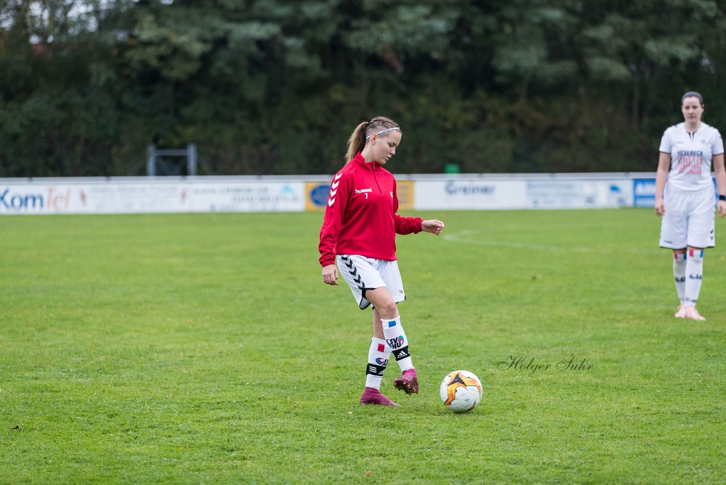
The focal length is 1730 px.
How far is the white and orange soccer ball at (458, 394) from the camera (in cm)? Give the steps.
Opposite edges: (439, 391), (483, 391)
Physical size: about 27.9 cm
Size in the image = 483 - 439 = 44 px
Depth = focal length * physical size / size in the image = 1730 * 27.9 / 44 = 1097.0 cm
